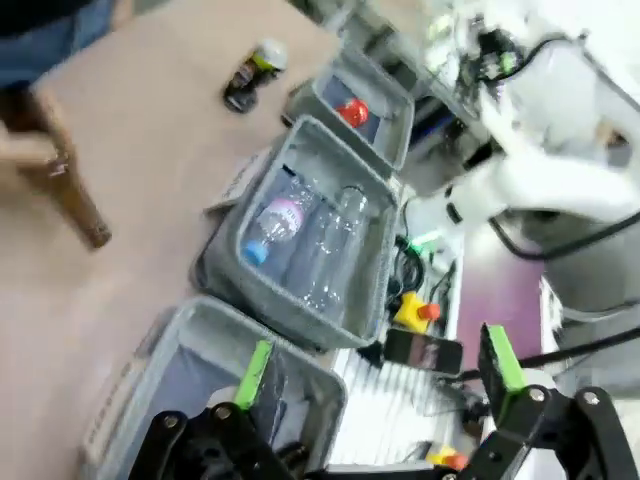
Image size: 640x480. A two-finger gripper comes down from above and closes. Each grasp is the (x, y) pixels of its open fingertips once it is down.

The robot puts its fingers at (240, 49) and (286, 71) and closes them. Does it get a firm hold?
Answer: Yes

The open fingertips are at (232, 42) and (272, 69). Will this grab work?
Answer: No

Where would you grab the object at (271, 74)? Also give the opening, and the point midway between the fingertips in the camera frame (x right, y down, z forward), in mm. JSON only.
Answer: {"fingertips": [[244, 50], [284, 78]], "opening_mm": 76, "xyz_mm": [-85, -275, 501]}

